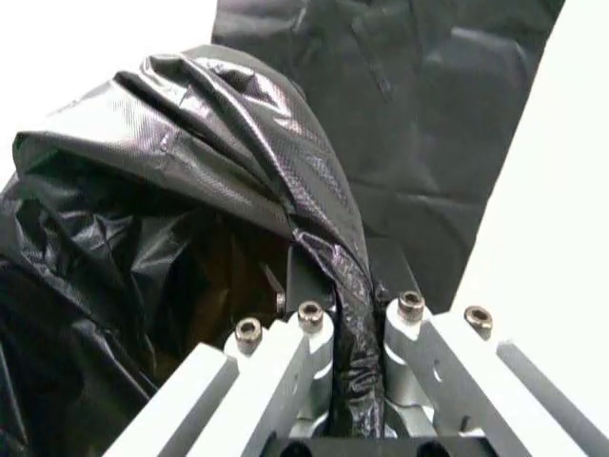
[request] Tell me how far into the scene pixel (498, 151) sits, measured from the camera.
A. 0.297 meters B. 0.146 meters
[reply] A. 0.297 meters
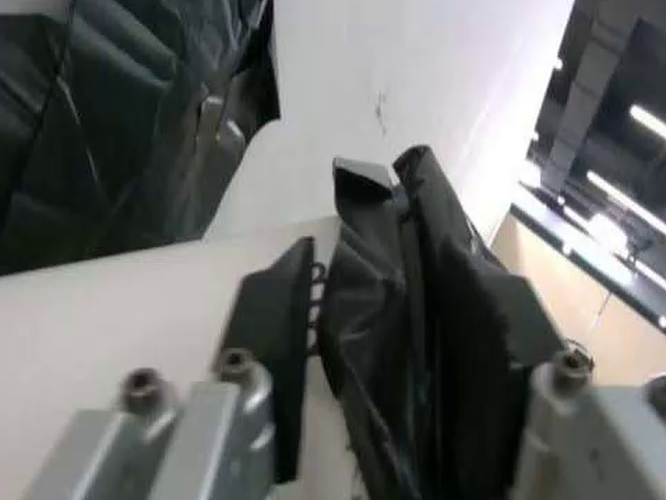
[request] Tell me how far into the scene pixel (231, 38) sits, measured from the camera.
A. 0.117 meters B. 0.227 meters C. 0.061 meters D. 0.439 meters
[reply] D. 0.439 meters
